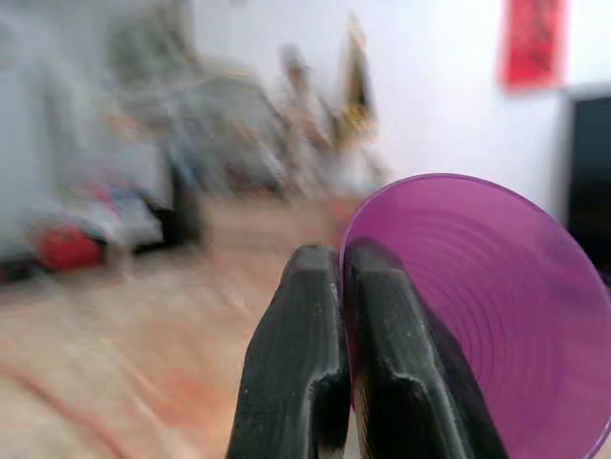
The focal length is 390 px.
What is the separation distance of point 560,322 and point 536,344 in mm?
10

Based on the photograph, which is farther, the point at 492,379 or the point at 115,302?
the point at 115,302

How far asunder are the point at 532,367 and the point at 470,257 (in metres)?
0.04

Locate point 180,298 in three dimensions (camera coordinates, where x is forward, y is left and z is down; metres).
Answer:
(0.853, 0.280, 0.154)

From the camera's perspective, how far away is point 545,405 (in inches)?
3.97

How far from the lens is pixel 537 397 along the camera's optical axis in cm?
10.4

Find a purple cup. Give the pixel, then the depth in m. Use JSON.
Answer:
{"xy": [469, 316], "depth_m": 0.131}

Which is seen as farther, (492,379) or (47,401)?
(47,401)

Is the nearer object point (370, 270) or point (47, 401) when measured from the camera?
point (370, 270)

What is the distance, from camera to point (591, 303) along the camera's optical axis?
10.3cm

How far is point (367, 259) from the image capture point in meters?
0.08

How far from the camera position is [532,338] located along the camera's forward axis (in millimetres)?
113

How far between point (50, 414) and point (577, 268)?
538mm

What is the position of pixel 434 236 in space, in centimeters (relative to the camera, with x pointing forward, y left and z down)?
(12.7, -4.1, 0.3)

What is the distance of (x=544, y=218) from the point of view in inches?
4.29

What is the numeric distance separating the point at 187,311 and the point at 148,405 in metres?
0.34

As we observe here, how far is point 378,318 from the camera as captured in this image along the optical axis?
0.07 meters

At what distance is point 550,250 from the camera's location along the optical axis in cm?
11.0
